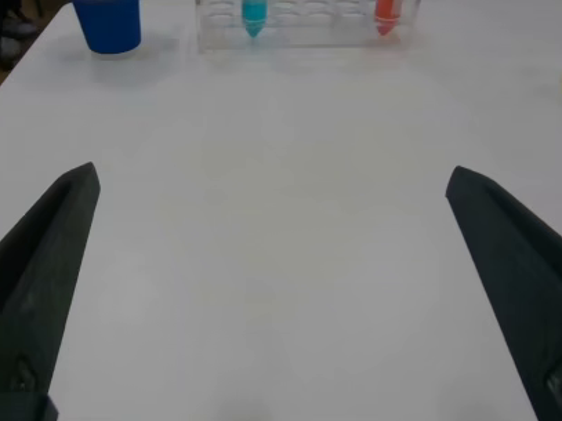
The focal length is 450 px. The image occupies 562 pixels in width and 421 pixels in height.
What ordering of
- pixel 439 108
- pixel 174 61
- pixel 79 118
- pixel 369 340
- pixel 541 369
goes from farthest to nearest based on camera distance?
pixel 174 61 → pixel 439 108 → pixel 79 118 → pixel 369 340 → pixel 541 369

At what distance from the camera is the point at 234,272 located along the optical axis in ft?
0.904

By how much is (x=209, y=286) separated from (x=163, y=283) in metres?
0.028

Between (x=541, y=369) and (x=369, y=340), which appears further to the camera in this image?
(x=369, y=340)

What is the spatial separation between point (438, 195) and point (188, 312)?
200 mm

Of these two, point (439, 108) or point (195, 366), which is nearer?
point (195, 366)

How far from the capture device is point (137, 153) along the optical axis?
13.82 inches

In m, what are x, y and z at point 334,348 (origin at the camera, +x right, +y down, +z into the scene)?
(0.028, 0.074, 0.245)

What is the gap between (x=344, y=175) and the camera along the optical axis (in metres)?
0.347

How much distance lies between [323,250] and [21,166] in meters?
0.244

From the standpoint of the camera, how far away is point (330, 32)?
1.715 ft

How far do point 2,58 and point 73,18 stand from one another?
1.668 metres

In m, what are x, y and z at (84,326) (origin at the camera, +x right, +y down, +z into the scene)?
(-0.110, 0.065, 0.243)

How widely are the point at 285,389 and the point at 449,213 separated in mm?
175

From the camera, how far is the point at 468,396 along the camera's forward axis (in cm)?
23.3

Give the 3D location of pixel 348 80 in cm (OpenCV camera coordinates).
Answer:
(6.7, -13.1, 45.3)

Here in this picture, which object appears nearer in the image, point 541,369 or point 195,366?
point 541,369

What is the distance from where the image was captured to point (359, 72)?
46.6 cm

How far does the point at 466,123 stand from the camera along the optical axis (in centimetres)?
40.6

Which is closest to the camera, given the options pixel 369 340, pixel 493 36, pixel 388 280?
pixel 369 340

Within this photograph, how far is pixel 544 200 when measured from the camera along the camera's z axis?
1.115 feet

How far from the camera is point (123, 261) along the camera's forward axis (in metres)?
0.276

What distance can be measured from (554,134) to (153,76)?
0.371 meters
